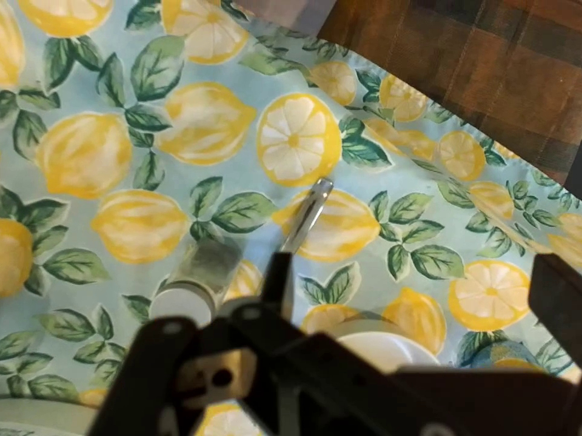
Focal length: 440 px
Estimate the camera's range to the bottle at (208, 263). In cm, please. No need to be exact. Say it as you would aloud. Thirty-six centimetres.
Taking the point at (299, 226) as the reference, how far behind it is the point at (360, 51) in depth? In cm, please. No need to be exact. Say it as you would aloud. Twenty-four centimetres.
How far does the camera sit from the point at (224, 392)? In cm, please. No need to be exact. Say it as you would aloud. Twelve centimetres.
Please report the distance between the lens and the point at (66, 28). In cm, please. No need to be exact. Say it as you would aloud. Thirty-seven centimetres.
